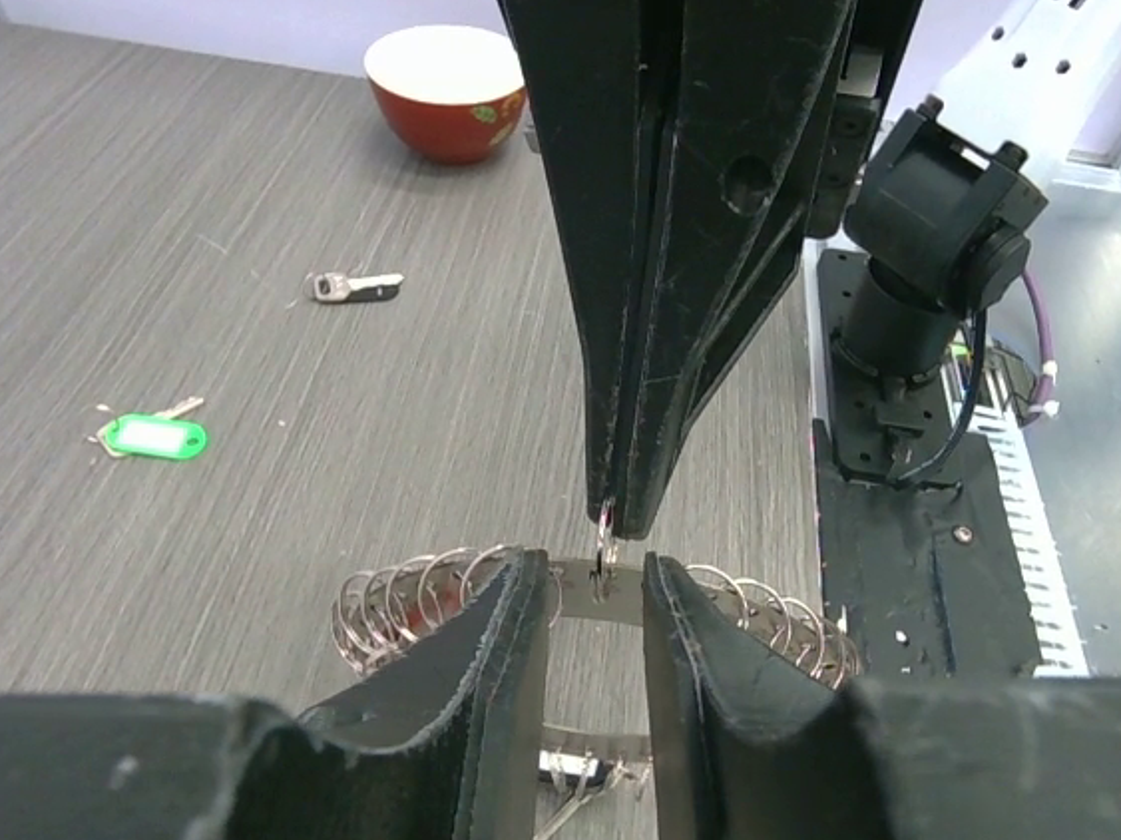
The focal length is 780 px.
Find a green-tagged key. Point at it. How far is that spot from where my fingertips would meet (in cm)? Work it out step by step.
Where the fingertips would meet: pixel (593, 568), depth ~ 14.9 cm
Green-tagged key: pixel (152, 436), depth ~ 39.7 cm
Ahead = object depth - fingertip depth = 39.7 - 14.9 = 24.8 cm
Right of the fingertips ~ -23.1 cm
Down from the fingertips ~ -3.6 cm
Straight-line distance = sqrt(ahead**2 + right**2 + down**2) = sqrt(24.8**2 + (-23.1)**2 + (-3.6)**2) = 34.1 cm
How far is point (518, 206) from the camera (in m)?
0.55
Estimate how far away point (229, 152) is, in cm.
55.8
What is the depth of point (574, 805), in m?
0.30
